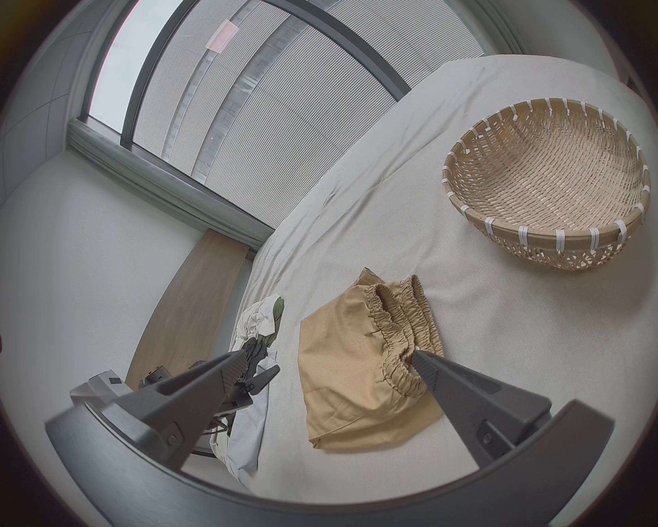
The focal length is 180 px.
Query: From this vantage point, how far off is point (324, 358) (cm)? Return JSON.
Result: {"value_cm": 27.9}
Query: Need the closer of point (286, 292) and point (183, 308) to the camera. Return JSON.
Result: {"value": "point (286, 292)"}
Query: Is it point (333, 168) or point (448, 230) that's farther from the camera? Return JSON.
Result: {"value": "point (333, 168)"}
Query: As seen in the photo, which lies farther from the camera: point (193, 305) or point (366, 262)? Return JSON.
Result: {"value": "point (193, 305)"}
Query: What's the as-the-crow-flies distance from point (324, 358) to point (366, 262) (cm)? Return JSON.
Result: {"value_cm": 19.9}
